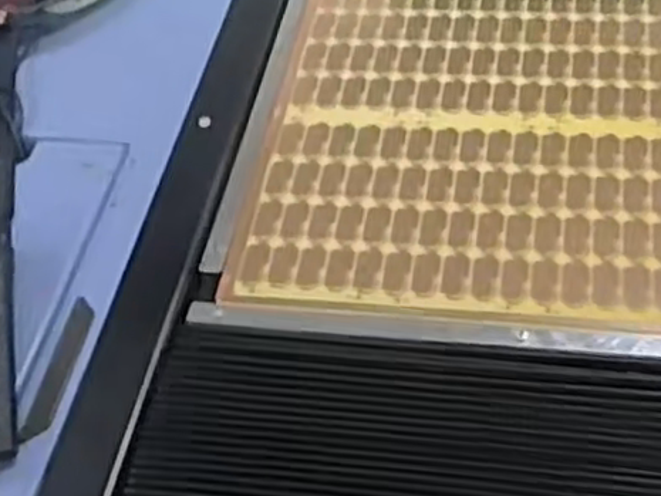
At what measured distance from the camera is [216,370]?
50.8cm

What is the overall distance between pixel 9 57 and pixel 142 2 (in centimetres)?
10.1

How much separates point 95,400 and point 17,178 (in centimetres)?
17.9

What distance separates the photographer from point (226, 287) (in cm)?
53.2

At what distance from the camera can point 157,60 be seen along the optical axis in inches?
25.84

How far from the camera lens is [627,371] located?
1.496ft

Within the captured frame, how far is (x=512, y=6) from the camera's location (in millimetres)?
630

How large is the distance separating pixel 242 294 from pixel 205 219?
0.061 m

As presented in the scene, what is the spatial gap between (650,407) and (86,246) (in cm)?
33.4

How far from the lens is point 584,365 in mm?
466

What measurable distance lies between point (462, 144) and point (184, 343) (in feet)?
0.671

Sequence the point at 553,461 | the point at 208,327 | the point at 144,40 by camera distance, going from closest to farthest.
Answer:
the point at 553,461
the point at 208,327
the point at 144,40

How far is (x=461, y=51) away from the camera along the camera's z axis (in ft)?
2.007

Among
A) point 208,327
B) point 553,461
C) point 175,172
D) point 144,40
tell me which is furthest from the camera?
point 144,40

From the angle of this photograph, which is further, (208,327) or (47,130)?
(47,130)

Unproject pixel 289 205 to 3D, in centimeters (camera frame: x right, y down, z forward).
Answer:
(-2.4, -2.6, 56.0)

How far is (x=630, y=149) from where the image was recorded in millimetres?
541

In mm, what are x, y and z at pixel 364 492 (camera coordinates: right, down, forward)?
(18, 125, 475)

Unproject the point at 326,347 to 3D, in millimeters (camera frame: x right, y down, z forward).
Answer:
(-1, 54, 509)

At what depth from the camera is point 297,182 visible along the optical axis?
56.9 centimetres

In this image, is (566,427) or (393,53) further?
(393,53)

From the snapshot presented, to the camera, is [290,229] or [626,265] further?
[290,229]

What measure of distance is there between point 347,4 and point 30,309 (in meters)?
0.298
